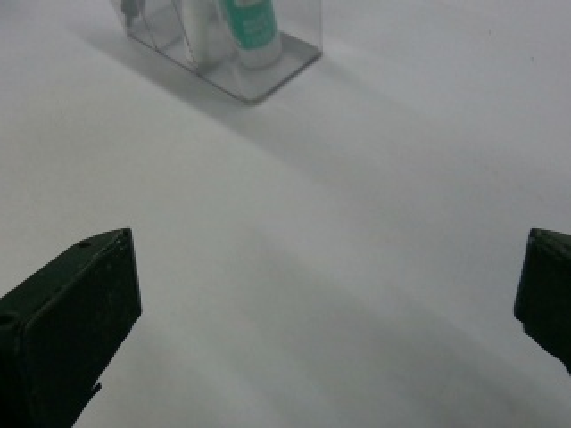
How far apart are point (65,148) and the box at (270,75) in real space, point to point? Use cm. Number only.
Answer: 11.3
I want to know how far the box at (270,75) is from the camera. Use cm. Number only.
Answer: 20.2
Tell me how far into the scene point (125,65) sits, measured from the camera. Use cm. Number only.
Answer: 23.8
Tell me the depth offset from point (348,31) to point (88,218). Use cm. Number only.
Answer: -5.6
